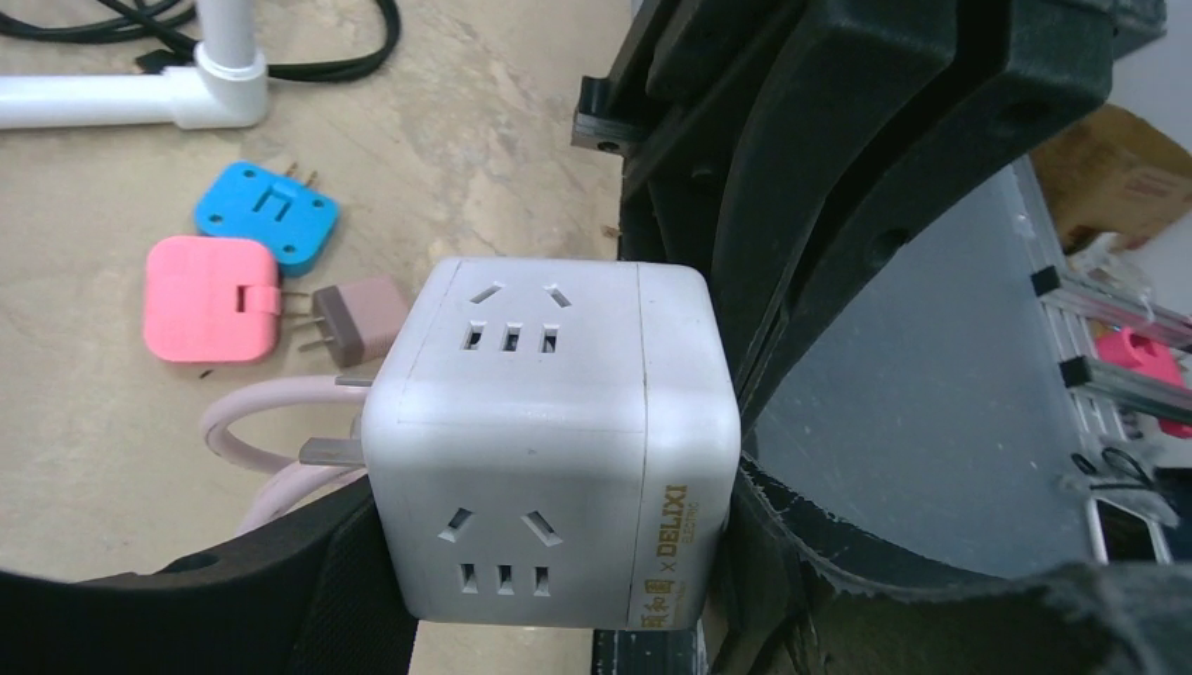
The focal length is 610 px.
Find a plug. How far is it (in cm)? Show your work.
Location: (553, 422)
Edges: (362, 434), (738, 451)
Span in pixels = √((738 - 362)² + (451 - 434)²) = 376 px
Physical span ≈ 5.6 cm
Depth = focal length × physical span / span in pixels = 610 × 5.6 / 376 = 9.1 cm
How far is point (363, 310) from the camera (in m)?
0.336
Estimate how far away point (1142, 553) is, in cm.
55.1
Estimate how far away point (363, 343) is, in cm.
32.9
